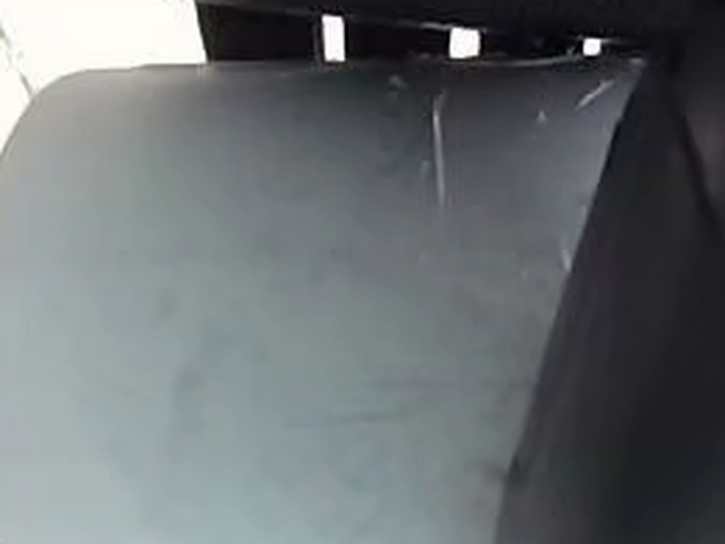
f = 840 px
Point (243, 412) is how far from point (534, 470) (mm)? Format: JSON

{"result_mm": 30}

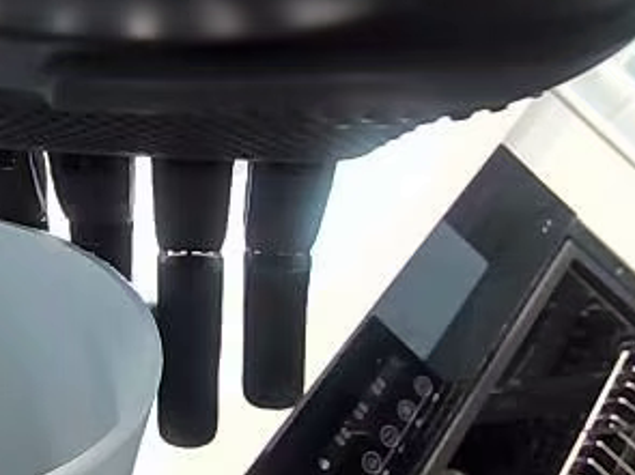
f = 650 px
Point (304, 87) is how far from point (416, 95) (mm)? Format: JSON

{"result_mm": 13}

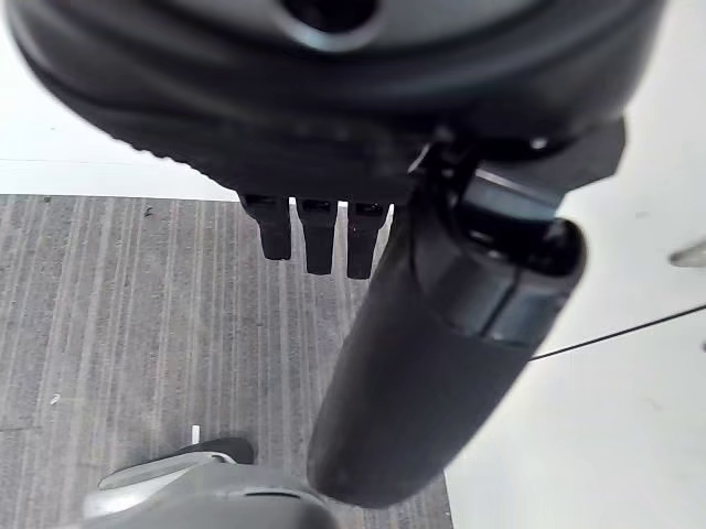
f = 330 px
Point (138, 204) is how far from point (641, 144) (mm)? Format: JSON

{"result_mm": 832}

